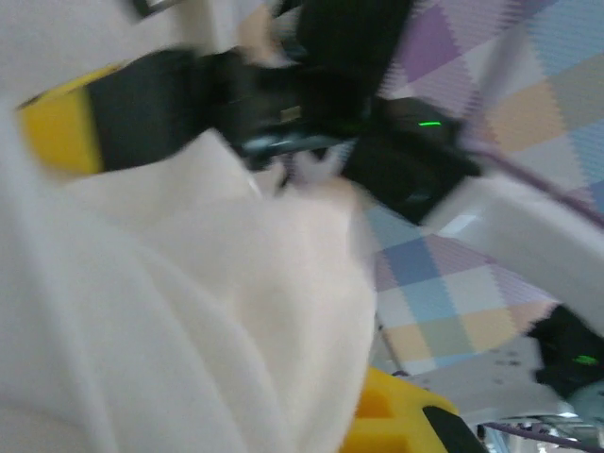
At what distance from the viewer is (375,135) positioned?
0.748ft

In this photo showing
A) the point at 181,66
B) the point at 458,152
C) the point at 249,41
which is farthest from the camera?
the point at 249,41

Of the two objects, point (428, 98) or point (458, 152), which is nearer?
point (458, 152)

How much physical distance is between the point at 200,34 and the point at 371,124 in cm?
51.5

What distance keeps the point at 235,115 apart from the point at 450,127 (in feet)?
0.498

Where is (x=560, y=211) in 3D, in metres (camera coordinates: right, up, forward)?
(0.176, 0.011, 0.245)

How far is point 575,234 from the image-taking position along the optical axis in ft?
0.780

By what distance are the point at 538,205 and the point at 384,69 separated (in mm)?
134

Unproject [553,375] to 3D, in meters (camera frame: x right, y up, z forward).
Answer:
(0.222, -0.128, 0.317)

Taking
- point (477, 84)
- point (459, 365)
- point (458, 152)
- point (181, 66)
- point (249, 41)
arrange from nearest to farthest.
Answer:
point (181, 66), point (458, 152), point (459, 365), point (477, 84), point (249, 41)

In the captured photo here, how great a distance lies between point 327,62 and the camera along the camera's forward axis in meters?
0.214

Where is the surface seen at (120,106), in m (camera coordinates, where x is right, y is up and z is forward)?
(-0.073, 0.051, 0.153)

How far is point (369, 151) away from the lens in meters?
0.231

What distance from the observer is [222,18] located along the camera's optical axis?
2.281ft

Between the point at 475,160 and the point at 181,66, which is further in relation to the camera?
the point at 475,160

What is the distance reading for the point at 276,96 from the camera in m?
0.214

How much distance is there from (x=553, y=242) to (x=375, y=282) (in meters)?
0.547

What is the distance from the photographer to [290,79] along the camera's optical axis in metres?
0.221

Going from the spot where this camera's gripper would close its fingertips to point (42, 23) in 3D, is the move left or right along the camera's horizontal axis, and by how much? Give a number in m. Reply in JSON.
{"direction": "left", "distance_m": 0.279}

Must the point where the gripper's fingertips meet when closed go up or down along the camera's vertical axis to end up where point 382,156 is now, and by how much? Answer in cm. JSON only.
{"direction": "up", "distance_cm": 8.0}

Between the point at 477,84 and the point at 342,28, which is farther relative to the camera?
the point at 477,84

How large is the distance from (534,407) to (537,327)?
0.236 feet

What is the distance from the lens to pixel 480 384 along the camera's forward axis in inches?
14.68

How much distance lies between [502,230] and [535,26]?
1.468 feet

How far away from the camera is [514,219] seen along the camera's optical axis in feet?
0.776

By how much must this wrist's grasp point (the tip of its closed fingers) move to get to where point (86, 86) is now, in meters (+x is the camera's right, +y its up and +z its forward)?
(-0.084, 0.091, 0.052)

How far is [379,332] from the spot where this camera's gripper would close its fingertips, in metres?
0.748
